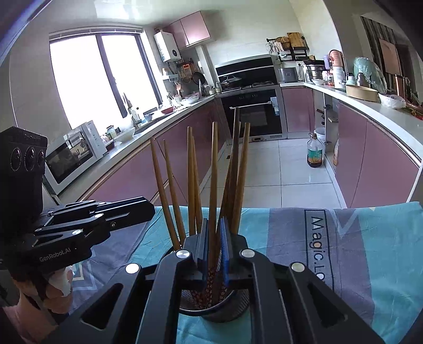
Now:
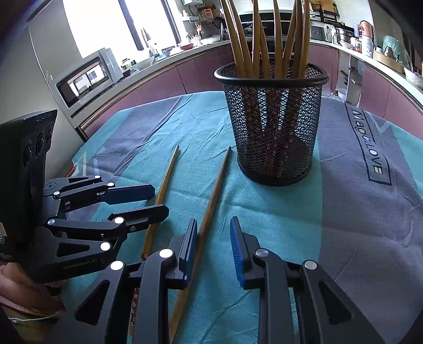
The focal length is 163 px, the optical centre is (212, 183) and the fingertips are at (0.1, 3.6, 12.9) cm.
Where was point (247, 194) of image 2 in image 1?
[198, 327]
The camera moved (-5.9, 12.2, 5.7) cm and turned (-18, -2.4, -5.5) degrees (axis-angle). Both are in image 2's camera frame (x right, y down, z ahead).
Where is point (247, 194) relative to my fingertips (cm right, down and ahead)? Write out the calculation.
Same point in image 1: (198, 327)
Lens distortion: too large to triangulate
Estimated depth ~ 14.5 cm
Right of the camera = (x - centre x) * depth / focal length = (247 - 212) * 14.5 / 163 = 3.1 cm
Down from the camera = (y - centre y) * depth / focal length = (194 - 183) * 14.5 / 163 = 1.0 cm
Offset = (right, down, depth) - fingertips = (3.1, 1.0, 14.5) - (0.1, 3.6, 12.9) = (3.0, -2.6, 1.6) cm
Is that point where the fingertips would close? no
